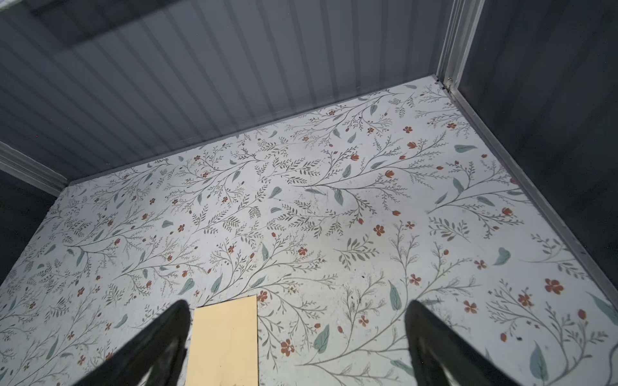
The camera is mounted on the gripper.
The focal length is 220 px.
(1) If I'm looking through this camera, how far away is the spot at pixel (x=76, y=322) (cm)? A rough figure will do. Number only.
Solution: 41
(2) Please identify which of the spot at pixel (x=210, y=306) and the spot at pixel (x=390, y=109) is nearest the camera.
Solution: spot at pixel (x=210, y=306)
(3) Depth to the spot at pixel (x=360, y=268), please. Give it in cm. A rough figure will do. Number only.
Solution: 32
